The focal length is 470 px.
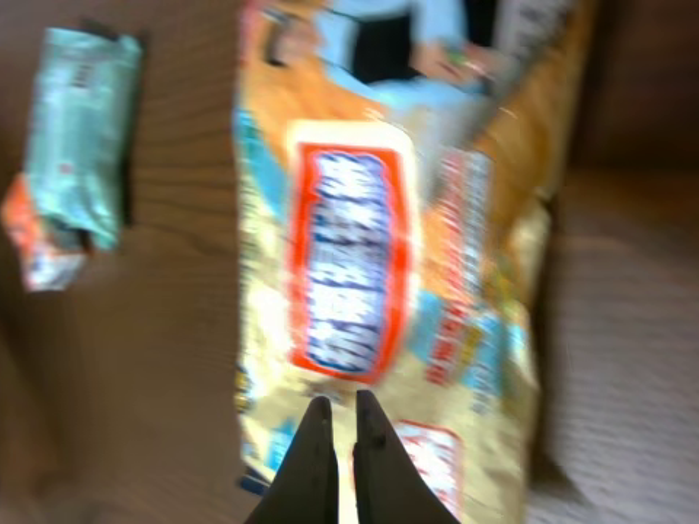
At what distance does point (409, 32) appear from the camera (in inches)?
5.15

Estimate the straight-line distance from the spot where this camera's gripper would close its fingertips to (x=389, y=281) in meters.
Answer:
0.065

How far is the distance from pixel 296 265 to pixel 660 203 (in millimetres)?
111

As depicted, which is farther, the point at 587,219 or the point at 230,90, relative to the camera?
the point at 230,90

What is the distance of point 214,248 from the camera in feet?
0.813

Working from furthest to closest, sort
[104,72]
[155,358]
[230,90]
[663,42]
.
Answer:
[155,358] → [104,72] → [230,90] → [663,42]

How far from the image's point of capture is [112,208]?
0.919ft

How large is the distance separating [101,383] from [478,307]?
0.987 ft

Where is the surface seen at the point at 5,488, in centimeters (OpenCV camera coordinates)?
(-36.0, 23.7, 47.4)

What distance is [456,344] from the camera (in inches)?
5.72

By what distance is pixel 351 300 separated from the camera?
157mm

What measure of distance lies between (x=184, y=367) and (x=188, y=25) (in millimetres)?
189

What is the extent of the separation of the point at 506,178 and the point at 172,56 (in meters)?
0.205

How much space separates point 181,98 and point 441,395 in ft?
0.673

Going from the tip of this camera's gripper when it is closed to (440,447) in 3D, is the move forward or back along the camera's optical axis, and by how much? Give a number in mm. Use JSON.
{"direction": "forward", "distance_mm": 57}

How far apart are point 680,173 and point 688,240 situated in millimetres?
19

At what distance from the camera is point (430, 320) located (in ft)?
0.483

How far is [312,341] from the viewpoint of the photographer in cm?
16.5

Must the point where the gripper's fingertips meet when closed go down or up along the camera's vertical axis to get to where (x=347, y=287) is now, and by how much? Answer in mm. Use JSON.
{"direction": "up", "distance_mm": 26}

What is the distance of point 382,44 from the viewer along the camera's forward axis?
13.5 cm

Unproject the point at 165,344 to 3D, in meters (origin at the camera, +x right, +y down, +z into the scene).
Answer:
(-0.113, 0.050, 0.283)

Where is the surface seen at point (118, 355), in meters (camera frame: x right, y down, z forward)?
(-0.158, 0.064, 0.315)

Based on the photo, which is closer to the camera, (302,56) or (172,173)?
(302,56)

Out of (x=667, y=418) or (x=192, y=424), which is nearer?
(x=667, y=418)

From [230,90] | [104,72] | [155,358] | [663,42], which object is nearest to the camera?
[663,42]

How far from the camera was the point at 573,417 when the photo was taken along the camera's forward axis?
6.06 inches

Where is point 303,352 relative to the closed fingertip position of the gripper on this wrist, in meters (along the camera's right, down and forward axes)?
(-0.012, -0.002, 0.072)
